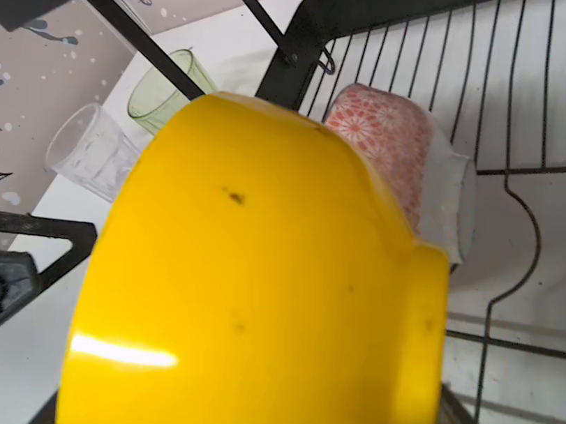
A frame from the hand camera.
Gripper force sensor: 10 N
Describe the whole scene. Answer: A glossy yellow bowl or cup with a few dark specks fills much of the view, close to the camera. Behind it, a cup with a reddish-pink and white floral pattern lies on a black wire rack. Two see-through glasses, one clear and one greenish, are on a white surface beside a speckled wall or backdrop.
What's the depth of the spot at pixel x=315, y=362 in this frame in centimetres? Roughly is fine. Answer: 8
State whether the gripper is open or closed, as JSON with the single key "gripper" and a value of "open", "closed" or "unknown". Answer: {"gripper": "unknown"}
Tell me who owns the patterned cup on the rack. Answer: Can't tell from the photo.
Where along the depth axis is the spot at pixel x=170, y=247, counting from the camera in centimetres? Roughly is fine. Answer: 8
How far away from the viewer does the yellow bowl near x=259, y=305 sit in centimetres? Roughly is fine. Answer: 8
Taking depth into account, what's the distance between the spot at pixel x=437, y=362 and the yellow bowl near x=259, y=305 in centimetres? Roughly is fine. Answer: 4
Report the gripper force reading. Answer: 10 N
